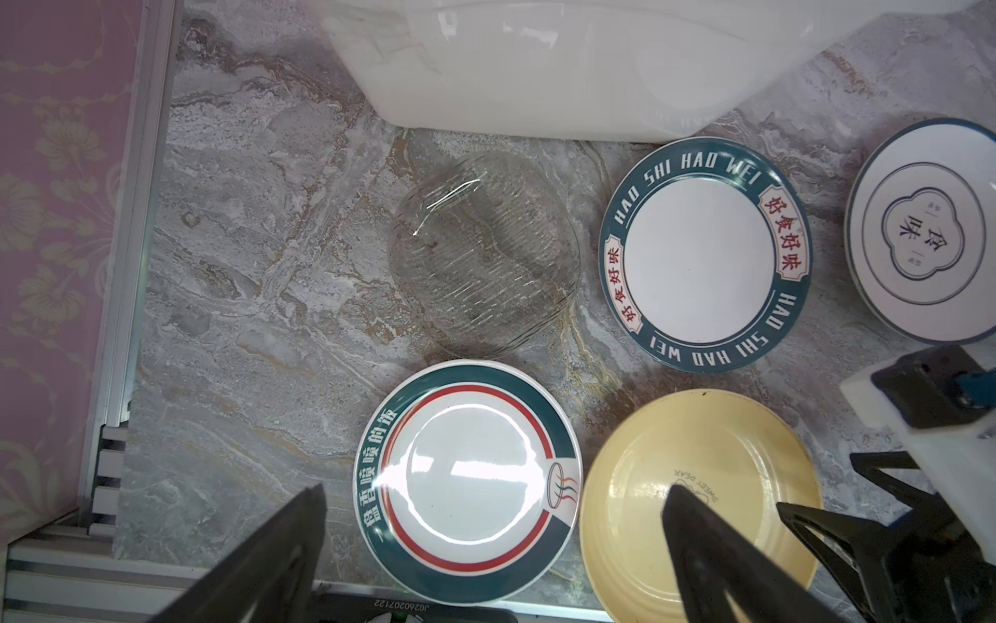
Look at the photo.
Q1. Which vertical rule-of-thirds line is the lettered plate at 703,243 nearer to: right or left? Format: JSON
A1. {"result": "right"}

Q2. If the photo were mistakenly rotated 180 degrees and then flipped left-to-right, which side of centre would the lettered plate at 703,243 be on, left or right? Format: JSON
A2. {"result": "right"}

